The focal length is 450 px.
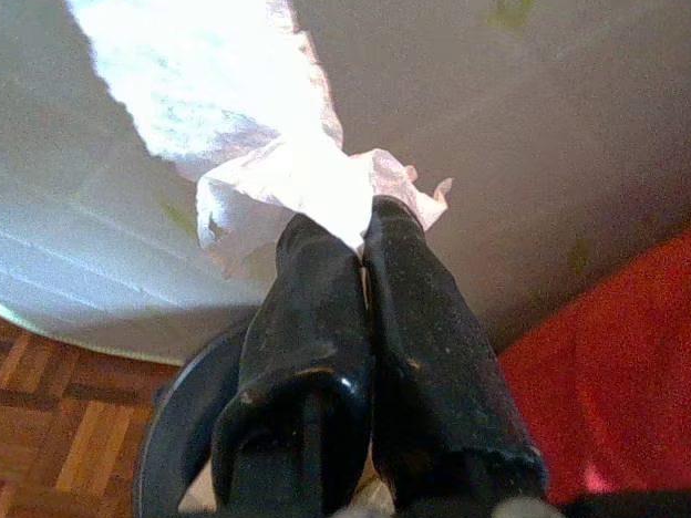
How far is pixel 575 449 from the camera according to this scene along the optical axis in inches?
9.54

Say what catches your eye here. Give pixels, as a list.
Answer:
- crumpled white tissue [269,169]

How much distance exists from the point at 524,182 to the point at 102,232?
325 millimetres

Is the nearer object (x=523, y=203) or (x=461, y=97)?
(x=461, y=97)

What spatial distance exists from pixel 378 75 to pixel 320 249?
16.6cm

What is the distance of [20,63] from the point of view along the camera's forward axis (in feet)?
0.738

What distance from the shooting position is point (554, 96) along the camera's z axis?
8.16 inches

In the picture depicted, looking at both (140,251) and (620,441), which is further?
(140,251)

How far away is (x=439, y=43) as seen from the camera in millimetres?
193

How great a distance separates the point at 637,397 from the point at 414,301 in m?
0.207

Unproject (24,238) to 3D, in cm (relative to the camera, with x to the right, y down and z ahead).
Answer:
(-28.9, -1.9, 39.8)

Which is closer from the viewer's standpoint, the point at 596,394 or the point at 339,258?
the point at 339,258

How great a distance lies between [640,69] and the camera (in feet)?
0.628

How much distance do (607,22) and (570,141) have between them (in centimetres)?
6.1

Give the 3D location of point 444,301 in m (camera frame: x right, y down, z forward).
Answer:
(0.014, 0.006, 0.062)

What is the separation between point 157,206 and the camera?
320mm

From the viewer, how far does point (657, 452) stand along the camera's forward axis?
199 millimetres

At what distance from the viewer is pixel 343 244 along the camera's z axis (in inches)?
2.78
